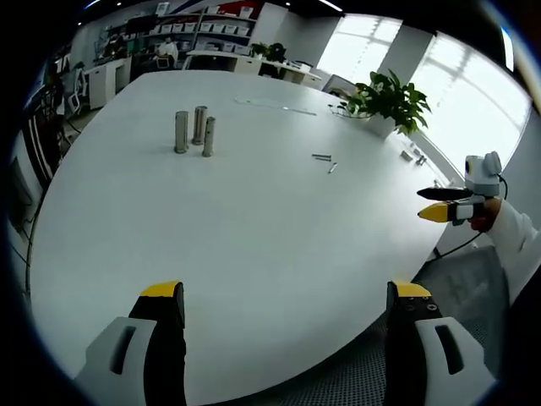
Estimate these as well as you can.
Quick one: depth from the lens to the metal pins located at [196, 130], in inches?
9.8 in
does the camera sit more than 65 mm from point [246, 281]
yes
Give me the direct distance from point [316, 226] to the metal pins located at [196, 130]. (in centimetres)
24.0 cm
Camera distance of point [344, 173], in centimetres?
35.7 cm
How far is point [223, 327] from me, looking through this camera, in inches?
4.9 in
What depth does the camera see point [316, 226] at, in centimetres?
23.7 cm
